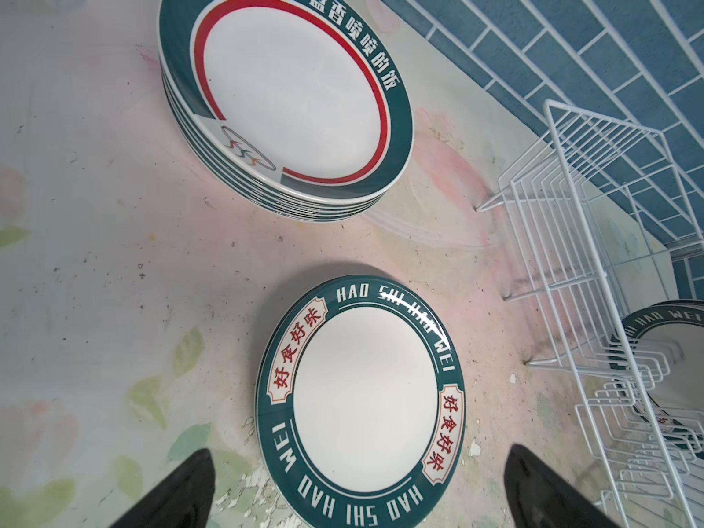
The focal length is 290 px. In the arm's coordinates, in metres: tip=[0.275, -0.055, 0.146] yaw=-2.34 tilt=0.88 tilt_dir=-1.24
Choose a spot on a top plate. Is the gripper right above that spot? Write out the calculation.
Top plate: at (282, 72)
Where the gripper would land: (268, 423)
Offset right in the image ≈ -0.011 m (as if seen from straight overhead; perspective puts the point's pixel right of the landing spot)
Offset up in the image ≈ 0.259 m
Image right, in the arm's axes = (cos(yaw), sin(yaw)) = (cos(-2.34), sin(-2.34)) = (-0.696, -0.718)
Image up, in the arm's axes = (-sin(yaw), cos(yaw)) = (0.718, -0.696)
Move = offset right × image right + offset up × image up = -0.011 × (-0.696, -0.718) + 0.259 × (0.718, -0.696) = (0.194, -0.172) m
New position = tip + move = (0.275, -0.055) + (0.194, -0.172) = (0.469, -0.227) m
Distance to move = √(0.194² + (-0.172)²) = 0.259 m
Lined up (within 0.02 m)? 0.259 ≥ 0.02, so no
